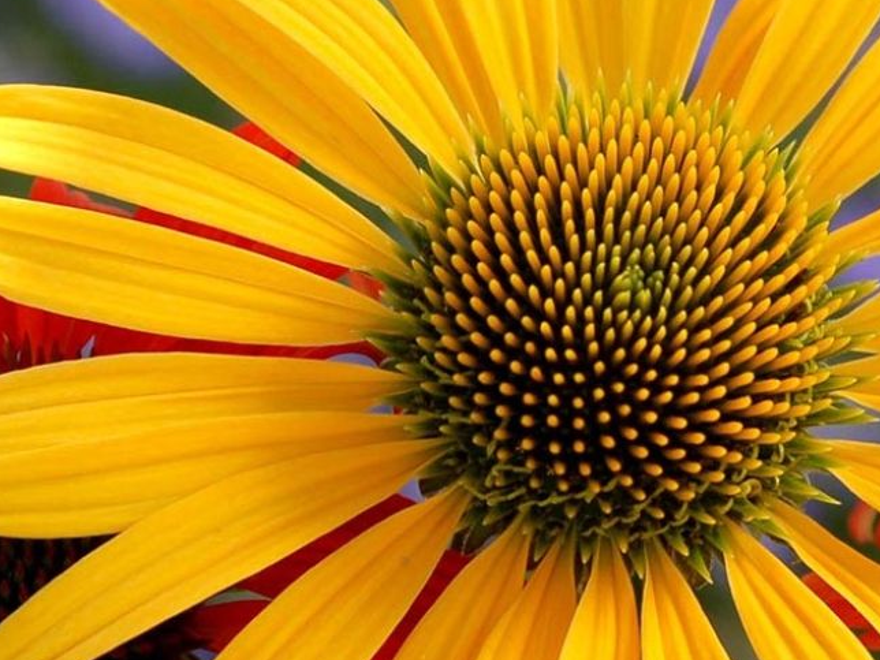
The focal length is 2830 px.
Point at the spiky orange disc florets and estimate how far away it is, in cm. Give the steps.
Location: (621, 323)
Opposite edges: (584, 545), (659, 100)
Size in the image = sqrt((659 - 584)^2 + (545 - 100)^2) = 451 px
True size: about 3.4 cm
Depth = focal length * true size / size in the image = 2830 * 3.4 / 451 = 21.3 cm
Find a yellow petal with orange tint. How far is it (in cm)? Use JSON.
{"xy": [175, 566], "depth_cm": 19.7}
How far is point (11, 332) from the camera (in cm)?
22.9
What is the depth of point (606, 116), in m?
0.223
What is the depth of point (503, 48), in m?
0.222
